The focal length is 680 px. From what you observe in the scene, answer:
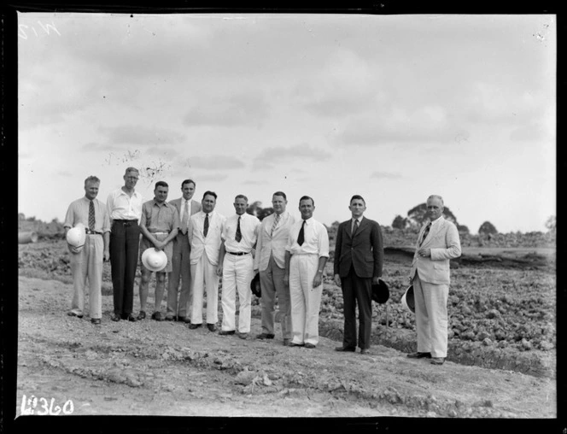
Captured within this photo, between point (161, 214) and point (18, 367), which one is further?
point (161, 214)

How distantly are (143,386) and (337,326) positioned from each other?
397cm

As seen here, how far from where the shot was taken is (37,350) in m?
7.29

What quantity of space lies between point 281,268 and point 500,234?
354 inches

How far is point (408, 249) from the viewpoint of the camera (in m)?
16.0

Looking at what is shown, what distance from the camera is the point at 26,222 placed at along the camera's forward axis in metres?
11.2

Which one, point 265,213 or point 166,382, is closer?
point 166,382

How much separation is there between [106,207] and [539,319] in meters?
6.62

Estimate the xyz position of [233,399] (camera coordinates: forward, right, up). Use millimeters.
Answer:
(6383, -466, -1700)

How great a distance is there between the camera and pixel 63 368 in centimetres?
687

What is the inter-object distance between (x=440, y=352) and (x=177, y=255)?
353 cm

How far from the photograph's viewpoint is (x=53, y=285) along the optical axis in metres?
12.5

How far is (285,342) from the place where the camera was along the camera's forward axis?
8047 mm

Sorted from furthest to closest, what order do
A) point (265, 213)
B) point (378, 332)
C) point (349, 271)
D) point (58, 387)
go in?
point (265, 213) > point (378, 332) > point (349, 271) > point (58, 387)

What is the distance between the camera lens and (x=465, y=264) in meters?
15.0

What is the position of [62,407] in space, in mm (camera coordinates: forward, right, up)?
(6176, -1992, -1722)

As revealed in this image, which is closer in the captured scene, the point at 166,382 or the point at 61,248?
the point at 166,382

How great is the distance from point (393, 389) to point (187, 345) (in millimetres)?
2459

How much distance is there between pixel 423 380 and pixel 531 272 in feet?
26.9

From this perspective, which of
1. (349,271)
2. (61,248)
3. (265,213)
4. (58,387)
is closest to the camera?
(58,387)

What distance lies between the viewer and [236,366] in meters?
7.06

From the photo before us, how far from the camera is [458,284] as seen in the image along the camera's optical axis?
13055 mm

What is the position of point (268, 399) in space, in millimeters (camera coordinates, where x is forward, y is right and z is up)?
(6398, -140, -1704)
